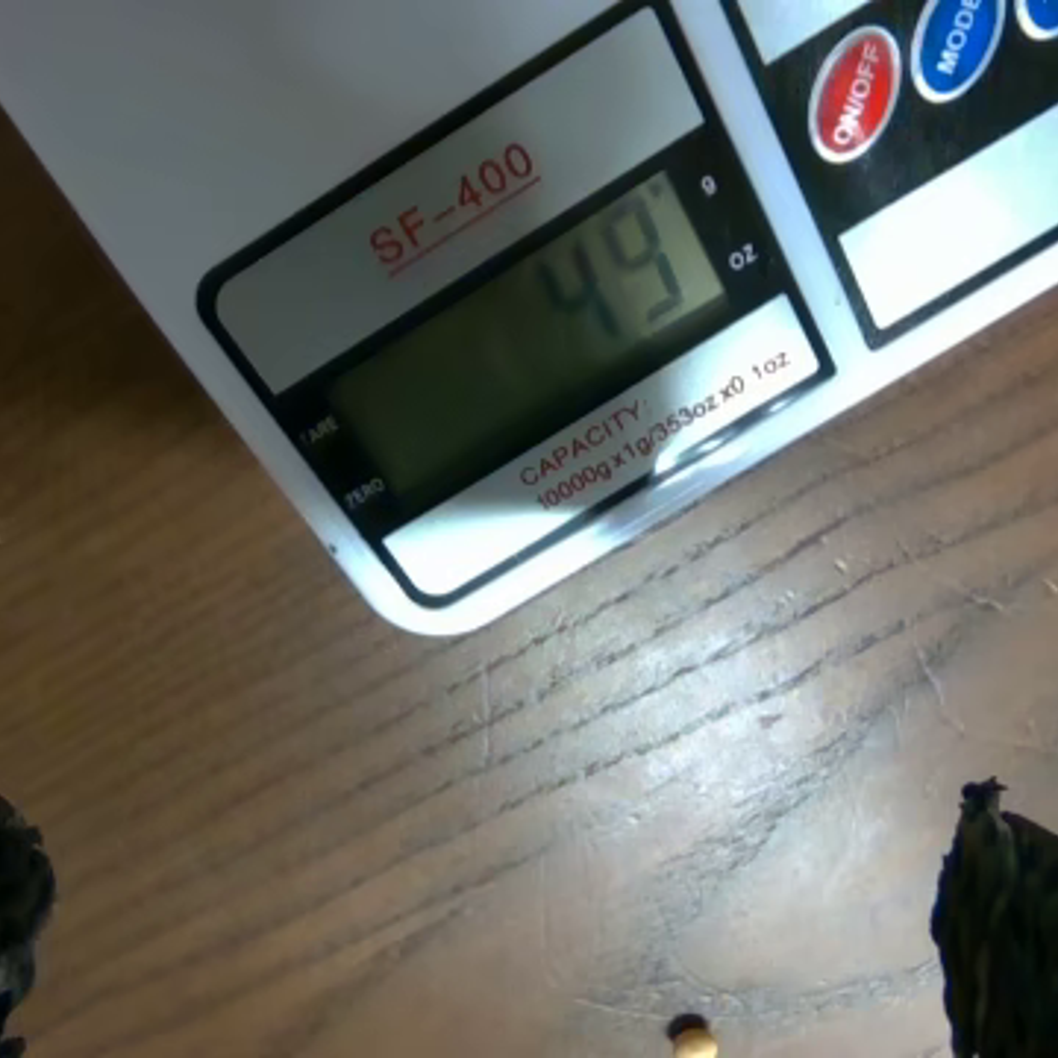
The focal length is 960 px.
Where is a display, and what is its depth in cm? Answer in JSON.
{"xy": [574, 310], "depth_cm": 12.6}
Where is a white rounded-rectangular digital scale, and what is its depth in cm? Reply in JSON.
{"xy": [536, 245], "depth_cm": 12.2}
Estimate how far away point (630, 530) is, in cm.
14.0
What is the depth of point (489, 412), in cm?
13.0
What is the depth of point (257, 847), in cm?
16.9
